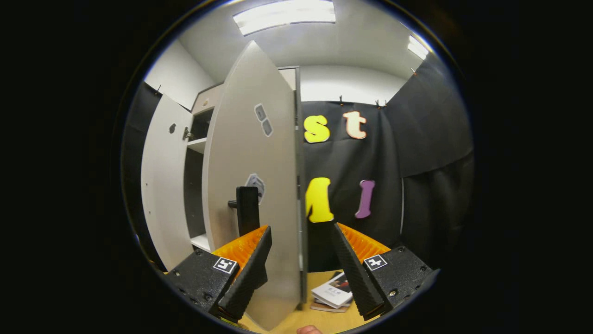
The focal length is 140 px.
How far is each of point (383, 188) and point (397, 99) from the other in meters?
0.858

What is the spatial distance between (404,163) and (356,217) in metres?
0.582

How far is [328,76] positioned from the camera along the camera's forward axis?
101.0cm

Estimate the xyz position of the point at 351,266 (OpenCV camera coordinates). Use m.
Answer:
(0.041, 0.075, 0.076)

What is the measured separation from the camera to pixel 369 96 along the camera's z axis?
92.7 centimetres

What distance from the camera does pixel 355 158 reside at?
861 millimetres

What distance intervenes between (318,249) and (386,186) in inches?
26.25

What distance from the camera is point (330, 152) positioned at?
87.8 centimetres

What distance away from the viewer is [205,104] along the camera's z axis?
0.431 m

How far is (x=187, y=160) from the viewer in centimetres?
45.2

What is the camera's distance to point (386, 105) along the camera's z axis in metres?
0.874

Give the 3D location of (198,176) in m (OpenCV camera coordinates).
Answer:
(-0.460, -0.006, 0.535)

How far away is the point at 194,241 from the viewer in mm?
419

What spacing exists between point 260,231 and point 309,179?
0.734 meters

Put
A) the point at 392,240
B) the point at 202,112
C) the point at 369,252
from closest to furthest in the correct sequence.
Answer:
the point at 369,252 < the point at 202,112 < the point at 392,240

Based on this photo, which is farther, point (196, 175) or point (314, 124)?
point (314, 124)

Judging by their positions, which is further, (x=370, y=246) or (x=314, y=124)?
(x=314, y=124)

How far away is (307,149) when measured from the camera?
890mm

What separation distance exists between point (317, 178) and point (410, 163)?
0.705m

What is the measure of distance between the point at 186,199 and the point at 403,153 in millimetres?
1359

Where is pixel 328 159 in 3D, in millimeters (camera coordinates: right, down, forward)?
(202, -132, 871)

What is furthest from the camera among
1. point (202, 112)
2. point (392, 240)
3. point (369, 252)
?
point (392, 240)
